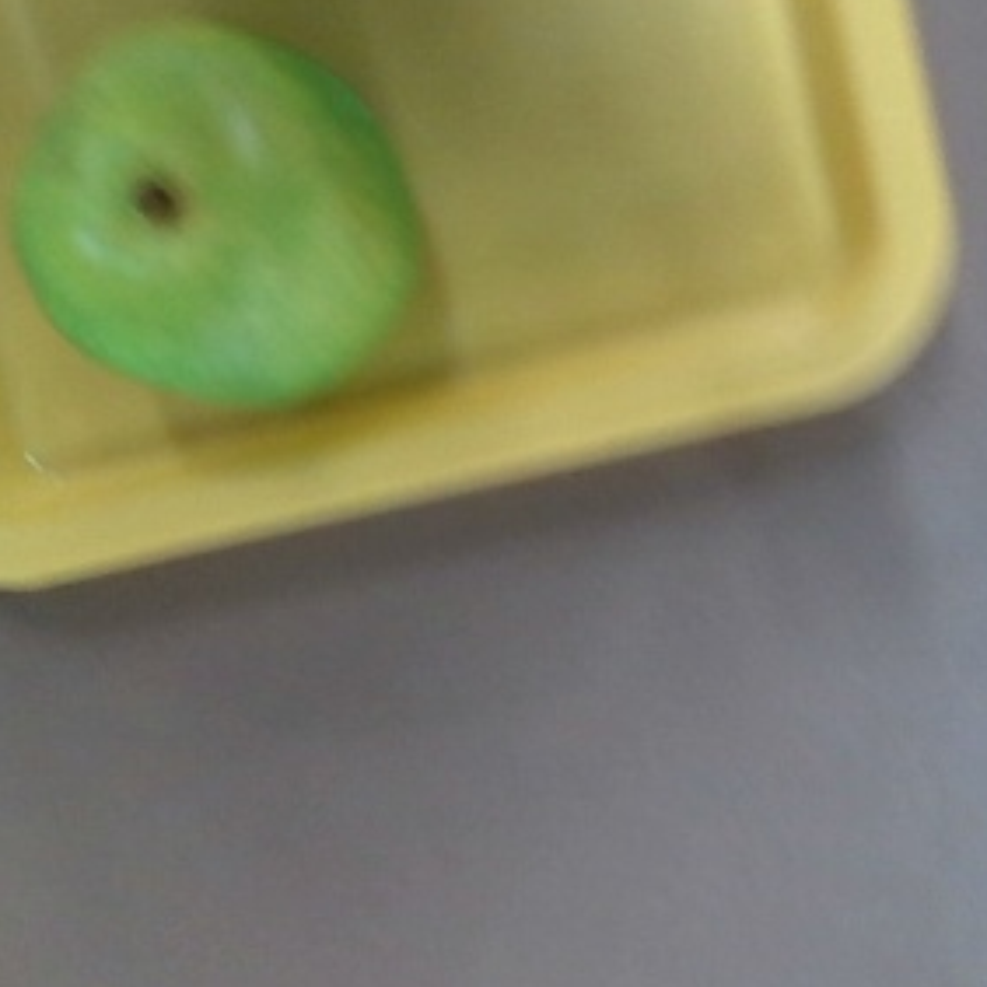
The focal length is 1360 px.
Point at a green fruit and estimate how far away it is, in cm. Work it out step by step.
Position in the image: (215, 201)
Edges: (44, 130), (401, 309)
Span in pixels = √((401 - 44)² + (309 - 130)²) = 399 px
Real span ≈ 7.7 cm
Depth = focal length · real span / span in pixels = 1360 · 7.7 / 399 = 26.2 cm
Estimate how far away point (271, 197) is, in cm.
26.0
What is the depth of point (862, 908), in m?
0.34
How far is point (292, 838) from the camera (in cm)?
35.2
